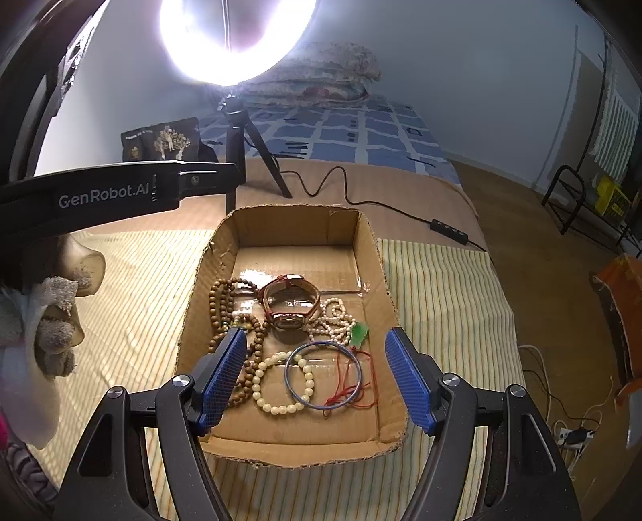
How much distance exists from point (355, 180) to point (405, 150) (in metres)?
0.291

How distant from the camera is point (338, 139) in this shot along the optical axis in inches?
25.37

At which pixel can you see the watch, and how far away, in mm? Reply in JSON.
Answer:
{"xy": [291, 305], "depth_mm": 265}

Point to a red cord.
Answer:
(344, 392)

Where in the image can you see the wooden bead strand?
[225, 309]

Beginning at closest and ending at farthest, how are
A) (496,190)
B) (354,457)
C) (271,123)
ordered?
(354,457), (271,123), (496,190)

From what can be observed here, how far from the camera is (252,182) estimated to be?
44.9cm

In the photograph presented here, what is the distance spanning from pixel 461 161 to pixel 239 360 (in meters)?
1.789

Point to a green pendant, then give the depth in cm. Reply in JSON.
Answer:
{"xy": [359, 335], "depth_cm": 23.9}

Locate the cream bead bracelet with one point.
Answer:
(281,381)

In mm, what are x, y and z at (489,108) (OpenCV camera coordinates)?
(1086, -989, 1022)

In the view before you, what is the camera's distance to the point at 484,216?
0.974 m

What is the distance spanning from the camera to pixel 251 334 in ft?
0.791

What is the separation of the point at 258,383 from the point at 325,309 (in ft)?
0.341

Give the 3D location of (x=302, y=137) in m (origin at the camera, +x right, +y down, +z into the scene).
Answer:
(-0.041, -0.374, 0.648)

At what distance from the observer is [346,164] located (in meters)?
0.498

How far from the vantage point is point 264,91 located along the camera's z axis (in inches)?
34.02

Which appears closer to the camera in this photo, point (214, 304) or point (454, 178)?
point (214, 304)

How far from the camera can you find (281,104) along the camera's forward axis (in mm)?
913

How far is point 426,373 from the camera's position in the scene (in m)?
0.077

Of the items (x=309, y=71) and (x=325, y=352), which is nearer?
(x=325, y=352)

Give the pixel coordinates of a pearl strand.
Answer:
(333, 319)

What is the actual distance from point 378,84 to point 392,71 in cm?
12.3
